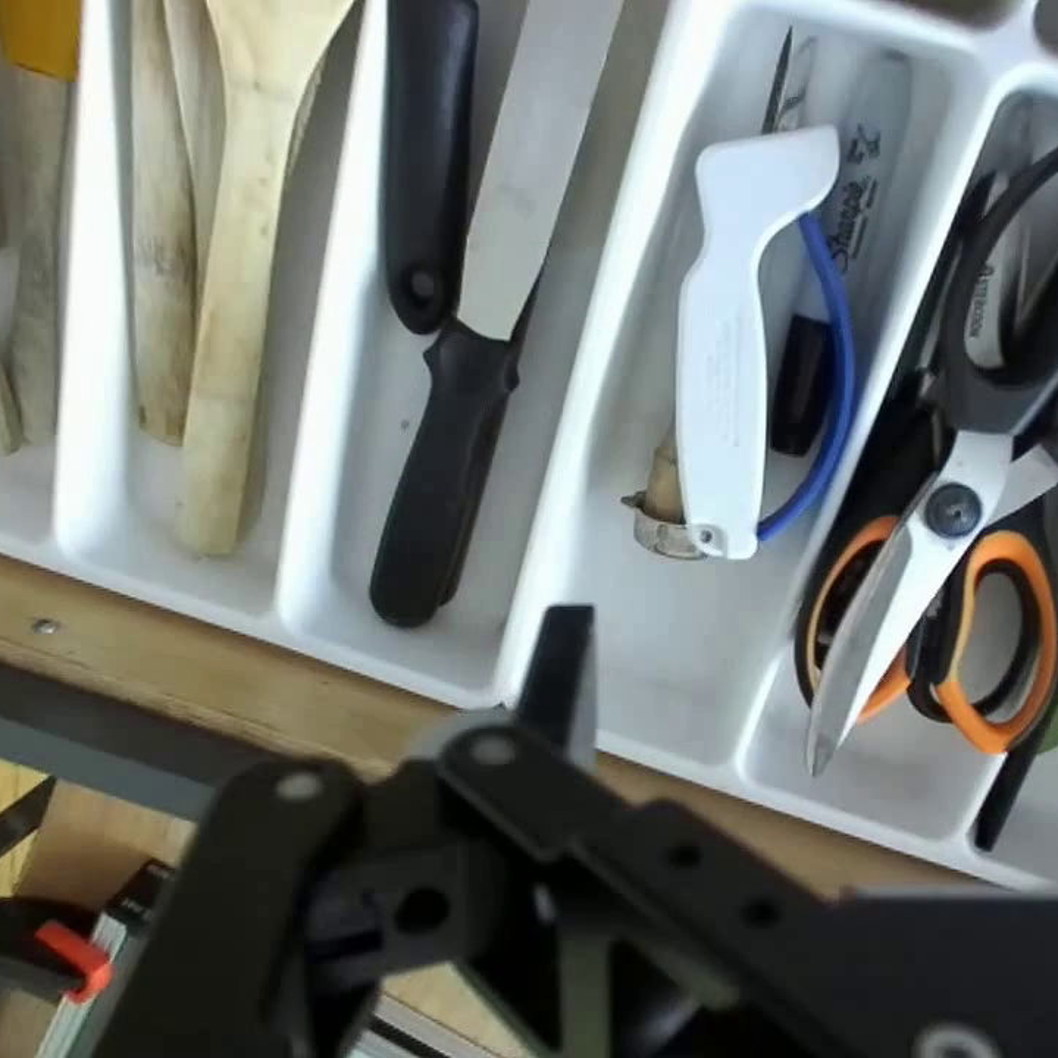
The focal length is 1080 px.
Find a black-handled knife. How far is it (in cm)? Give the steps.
Position in the image: (437, 232)
Opposite edges: (384, 164), (469, 167)
Size in pixels = √((469 − 384)² + (167 − 164)²) = 85 px
Physical size ≈ 2.9 cm
Depth = focal length × physical size ÷ size in pixels = 1080 × 2.9 ÷ 85 = 36.8 cm
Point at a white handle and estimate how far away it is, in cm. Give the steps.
Position in the image: (763, 178)
Opposite edges: (689, 528), (773, 134)
Size in pixels = √((773 − 689)² + (528 − 134)²) = 403 px
Physical size ≈ 13.3 cm
Depth = focal length × physical size ÷ size in pixels = 1080 × 13.3 ÷ 403 = 35.6 cm
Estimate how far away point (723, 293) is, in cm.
35.2
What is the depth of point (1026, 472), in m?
0.359
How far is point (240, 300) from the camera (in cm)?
38.6
